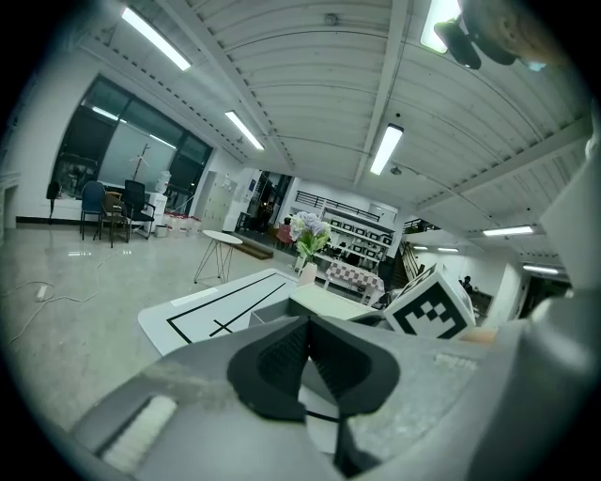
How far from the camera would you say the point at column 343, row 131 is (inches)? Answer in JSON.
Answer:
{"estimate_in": 74.0}
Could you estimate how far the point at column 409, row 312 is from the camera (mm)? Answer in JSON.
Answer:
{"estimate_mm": 109}
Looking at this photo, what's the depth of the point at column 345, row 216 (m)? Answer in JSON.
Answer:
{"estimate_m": 3.148}
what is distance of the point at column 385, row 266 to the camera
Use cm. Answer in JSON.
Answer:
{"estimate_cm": 240.6}
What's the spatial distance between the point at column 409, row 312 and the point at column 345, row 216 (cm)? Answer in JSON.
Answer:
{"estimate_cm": 323.1}
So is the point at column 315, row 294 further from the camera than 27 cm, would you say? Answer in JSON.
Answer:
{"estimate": true}
